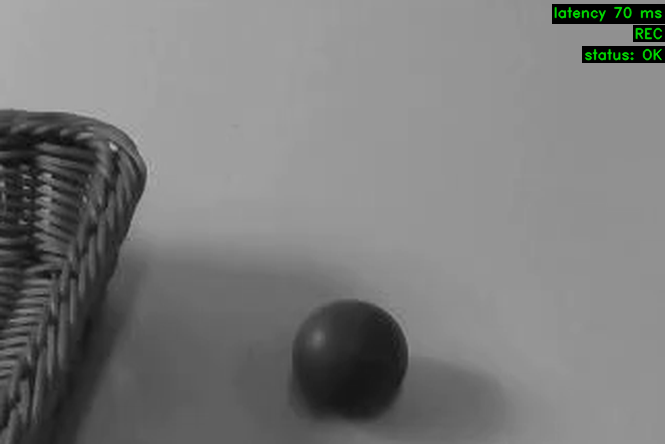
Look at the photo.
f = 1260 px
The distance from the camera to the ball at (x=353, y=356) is 18 inches.
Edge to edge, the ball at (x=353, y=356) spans 2 inches.
